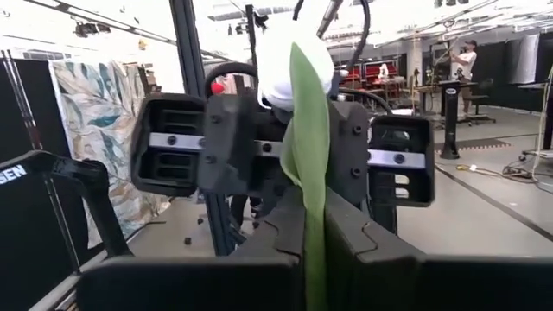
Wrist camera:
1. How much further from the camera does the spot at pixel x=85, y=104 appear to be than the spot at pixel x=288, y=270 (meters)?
2.27 metres.
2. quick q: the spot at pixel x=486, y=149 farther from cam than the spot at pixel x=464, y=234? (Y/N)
Y.
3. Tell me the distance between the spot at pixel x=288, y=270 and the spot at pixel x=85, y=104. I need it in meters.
2.79 metres.
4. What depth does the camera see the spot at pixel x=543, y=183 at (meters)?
2.81 metres.
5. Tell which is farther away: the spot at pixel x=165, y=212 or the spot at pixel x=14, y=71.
The spot at pixel x=165, y=212.
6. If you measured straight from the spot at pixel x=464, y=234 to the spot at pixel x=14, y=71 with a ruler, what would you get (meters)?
3.48 metres.
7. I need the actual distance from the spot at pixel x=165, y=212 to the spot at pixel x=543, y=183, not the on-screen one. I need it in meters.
4.19 metres.
